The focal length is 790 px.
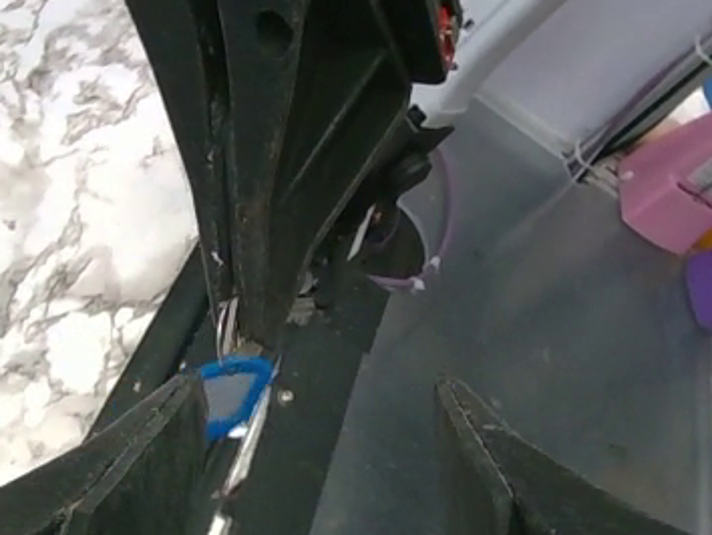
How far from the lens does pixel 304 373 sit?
56.4 centimetres

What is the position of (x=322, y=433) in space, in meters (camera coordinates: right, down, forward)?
(-0.023, 0.116, 0.546)

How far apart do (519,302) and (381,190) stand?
0.236 metres

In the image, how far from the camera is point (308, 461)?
0.529 meters

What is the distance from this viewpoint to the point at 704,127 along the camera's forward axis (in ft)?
2.770

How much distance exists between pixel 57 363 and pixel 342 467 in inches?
7.94

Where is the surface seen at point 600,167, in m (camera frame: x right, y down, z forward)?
(0.279, -0.113, 0.906)

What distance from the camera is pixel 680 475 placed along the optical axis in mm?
727

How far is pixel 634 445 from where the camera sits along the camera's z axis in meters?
0.714

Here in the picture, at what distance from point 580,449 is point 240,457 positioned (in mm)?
318

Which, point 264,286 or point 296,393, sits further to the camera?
point 296,393

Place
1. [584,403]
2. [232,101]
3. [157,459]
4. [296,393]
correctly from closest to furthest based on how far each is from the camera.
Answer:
[157,459]
[232,101]
[296,393]
[584,403]

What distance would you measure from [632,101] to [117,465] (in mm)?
821

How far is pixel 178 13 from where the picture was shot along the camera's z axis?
161mm

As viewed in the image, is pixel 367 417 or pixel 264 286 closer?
pixel 264 286

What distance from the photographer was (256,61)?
16.1 centimetres

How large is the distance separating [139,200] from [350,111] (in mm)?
395

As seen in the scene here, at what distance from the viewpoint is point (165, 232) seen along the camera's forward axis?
565mm

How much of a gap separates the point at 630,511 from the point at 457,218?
66.3 cm

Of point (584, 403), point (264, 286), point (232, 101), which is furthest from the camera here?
point (584, 403)

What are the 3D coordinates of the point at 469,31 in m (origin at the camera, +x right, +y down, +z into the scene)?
(0.072, -0.149, 0.503)

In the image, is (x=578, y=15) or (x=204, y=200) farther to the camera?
(x=578, y=15)

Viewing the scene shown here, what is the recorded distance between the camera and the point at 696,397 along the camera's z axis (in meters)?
0.802
